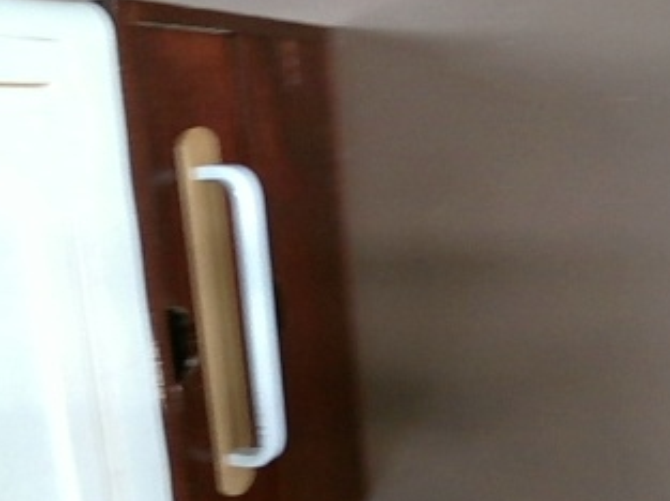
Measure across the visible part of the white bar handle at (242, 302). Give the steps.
Real size ≈ 16.7 cm
Opposite edges: (226, 164), (262, 466)
Size in pixels = √((262 - 226)² + (466 - 164)²) = 304 px
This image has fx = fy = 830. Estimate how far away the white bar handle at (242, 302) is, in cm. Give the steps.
Distance from the camera = focal length · real size / size in pixels = 830 · 16.7 / 304 = 45.6 cm
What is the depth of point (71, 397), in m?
0.377
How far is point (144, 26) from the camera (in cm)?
40.6
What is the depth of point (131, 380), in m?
0.408
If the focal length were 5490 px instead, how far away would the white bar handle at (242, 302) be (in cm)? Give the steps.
Distance from the camera = focal length · real size / size in pixels = 5490 · 16.7 / 304 = 301.6 cm
